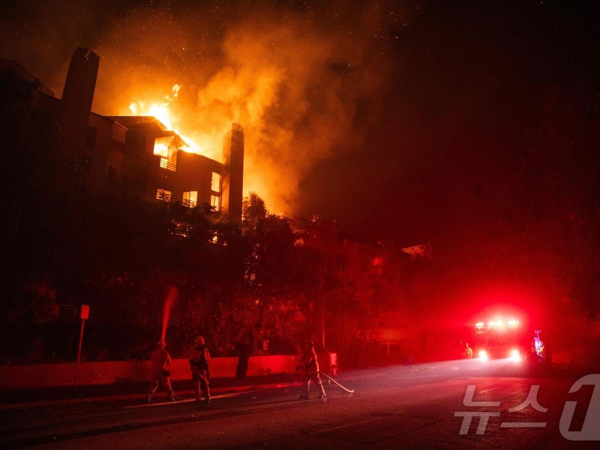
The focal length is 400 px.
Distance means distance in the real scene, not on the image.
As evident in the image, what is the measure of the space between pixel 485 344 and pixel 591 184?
32.4 meters

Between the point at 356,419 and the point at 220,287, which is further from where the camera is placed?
the point at 220,287

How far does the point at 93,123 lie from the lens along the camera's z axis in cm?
3062

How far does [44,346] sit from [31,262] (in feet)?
13.5

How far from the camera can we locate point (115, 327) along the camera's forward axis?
22.3 metres

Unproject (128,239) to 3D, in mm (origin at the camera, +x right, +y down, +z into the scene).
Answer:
(-7963, 674, 18933)

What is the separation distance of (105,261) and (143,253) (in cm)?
164

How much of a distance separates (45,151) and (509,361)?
35.3 m

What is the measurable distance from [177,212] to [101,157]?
12.2 m

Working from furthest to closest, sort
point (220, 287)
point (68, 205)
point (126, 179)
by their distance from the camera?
point (126, 179), point (220, 287), point (68, 205)

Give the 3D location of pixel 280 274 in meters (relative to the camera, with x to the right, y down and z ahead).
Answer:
(-1.08, 2.75, 22.62)

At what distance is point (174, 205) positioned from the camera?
895 inches

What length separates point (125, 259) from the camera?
60.6 feet

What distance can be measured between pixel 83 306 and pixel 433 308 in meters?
40.4

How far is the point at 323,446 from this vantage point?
6462 mm

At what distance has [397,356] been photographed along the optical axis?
136 feet

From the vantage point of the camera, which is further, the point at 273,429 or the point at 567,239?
the point at 567,239

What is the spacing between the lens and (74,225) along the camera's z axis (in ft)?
59.3

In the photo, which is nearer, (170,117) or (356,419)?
(356,419)

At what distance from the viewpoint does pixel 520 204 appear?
1612 centimetres

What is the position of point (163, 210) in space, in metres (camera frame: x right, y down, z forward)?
(-7.34, -0.80, 21.98)

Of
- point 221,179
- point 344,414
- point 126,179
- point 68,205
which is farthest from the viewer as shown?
point 221,179

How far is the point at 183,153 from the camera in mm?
36818
